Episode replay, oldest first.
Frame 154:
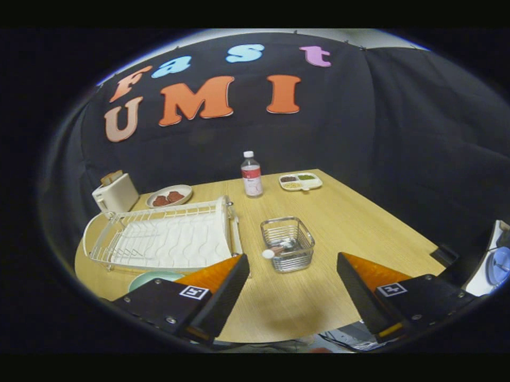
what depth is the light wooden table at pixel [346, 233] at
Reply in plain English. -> From the viewpoint of this photo, the light wooden table at pixel [346, 233] is 337 millimeters away.
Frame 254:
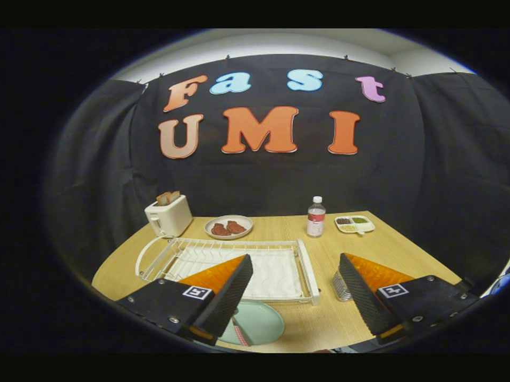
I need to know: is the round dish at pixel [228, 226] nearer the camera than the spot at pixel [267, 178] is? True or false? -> True
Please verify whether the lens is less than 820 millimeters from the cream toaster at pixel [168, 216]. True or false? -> True
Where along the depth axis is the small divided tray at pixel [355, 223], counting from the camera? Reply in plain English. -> Relative to the camera, the small divided tray at pixel [355, 223] sits at a depth of 586 millimeters.
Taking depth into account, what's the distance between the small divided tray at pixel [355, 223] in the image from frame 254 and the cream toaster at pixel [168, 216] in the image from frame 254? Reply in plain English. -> The 3D distance between the small divided tray at pixel [355, 223] in the image from frame 254 and the cream toaster at pixel [168, 216] in the image from frame 254 comes to 707 millimeters.
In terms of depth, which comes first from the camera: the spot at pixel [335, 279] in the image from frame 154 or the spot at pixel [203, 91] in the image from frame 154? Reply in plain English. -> Of the spot at pixel [335, 279] in the image from frame 154 and the spot at pixel [203, 91] in the image from frame 154, the shallower in depth is the spot at pixel [335, 279] in the image from frame 154.
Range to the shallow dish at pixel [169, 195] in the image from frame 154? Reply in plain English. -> The shallow dish at pixel [169, 195] in the image from frame 154 appears at a camera distance of 619 millimeters.
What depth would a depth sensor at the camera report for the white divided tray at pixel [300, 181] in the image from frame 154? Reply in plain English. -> Measured from the camera, the white divided tray at pixel [300, 181] in the image from frame 154 is 616 millimeters away.
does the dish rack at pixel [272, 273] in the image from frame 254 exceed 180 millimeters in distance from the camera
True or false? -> True
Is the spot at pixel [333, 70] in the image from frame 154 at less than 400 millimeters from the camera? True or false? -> False
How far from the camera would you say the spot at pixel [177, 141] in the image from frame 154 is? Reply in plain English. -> Measured from the camera, the spot at pixel [177, 141] in the image from frame 154 is 699 millimeters away.
